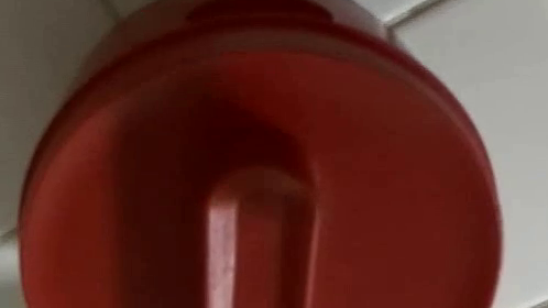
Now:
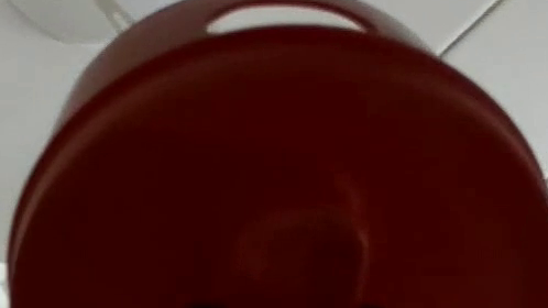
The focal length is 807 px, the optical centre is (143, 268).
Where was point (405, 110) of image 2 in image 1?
moved
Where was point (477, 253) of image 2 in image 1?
moved
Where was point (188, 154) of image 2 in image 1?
moved
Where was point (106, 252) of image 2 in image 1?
moved
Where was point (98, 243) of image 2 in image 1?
moved
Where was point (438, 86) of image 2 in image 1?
moved
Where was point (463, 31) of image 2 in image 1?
hidden
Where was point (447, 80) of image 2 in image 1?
moved
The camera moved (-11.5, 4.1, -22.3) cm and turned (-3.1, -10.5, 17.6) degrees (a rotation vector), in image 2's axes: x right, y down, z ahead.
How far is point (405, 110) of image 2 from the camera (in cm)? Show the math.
In image 1: it moved, so can't triangulate
Depth ≈ 14.3 cm
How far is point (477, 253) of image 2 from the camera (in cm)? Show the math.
In image 1: it moved, so can't triangulate
Depth ≈ 15.7 cm
